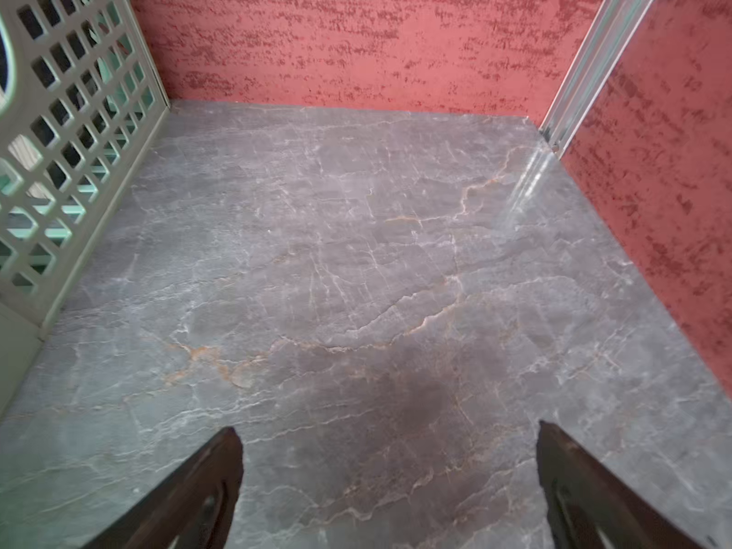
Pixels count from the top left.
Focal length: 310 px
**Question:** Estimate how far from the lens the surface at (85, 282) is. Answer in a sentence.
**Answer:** The depth is 22 cm.

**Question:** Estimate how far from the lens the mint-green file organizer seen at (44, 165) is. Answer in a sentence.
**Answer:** The depth is 20 cm.

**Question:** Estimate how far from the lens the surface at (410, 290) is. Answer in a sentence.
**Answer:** The depth is 23 cm.

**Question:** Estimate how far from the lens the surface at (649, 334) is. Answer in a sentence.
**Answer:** The depth is 23 cm.

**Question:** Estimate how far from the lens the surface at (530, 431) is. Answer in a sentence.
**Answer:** The depth is 18 cm.

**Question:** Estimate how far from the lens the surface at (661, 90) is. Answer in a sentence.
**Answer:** The depth is 30 cm.

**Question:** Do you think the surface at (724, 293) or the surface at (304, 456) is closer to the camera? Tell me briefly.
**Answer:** Closer: the surface at (304, 456)

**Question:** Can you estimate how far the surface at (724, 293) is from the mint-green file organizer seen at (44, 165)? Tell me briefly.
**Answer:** Roughly 52 cm in a straight line.

